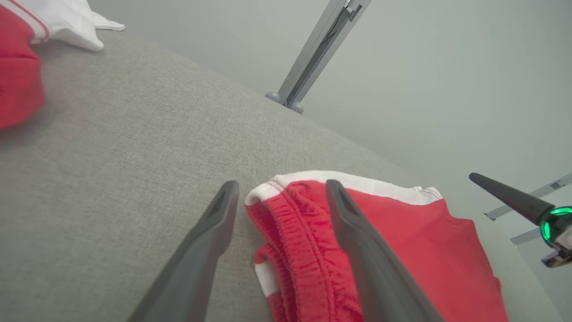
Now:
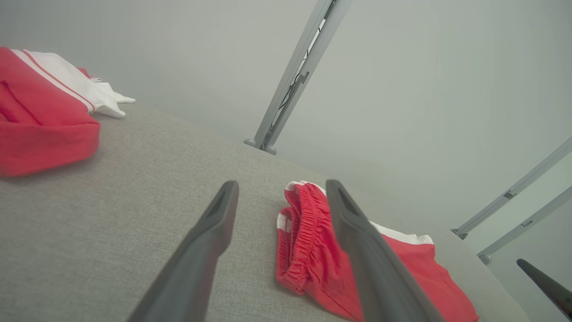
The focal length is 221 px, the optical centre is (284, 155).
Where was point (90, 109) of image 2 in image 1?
[40, 33]
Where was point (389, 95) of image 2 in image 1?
[460, 50]
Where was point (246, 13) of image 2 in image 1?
out of view
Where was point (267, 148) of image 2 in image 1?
[292, 106]
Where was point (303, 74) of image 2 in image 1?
[352, 8]
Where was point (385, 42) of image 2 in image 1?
out of view
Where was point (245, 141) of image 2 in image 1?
[267, 95]
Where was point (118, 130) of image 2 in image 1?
[90, 72]
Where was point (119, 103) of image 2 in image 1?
[98, 30]
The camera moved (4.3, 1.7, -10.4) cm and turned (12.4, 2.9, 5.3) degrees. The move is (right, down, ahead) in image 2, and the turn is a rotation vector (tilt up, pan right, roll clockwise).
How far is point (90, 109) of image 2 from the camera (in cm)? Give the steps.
In image 1: (40, 33)
Lens distortion: too large to triangulate
Estimated depth ≈ 25.3 cm
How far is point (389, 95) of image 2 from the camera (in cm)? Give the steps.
In image 1: (460, 50)
Lens distortion: too large to triangulate
Estimated depth ≈ 65.4 cm
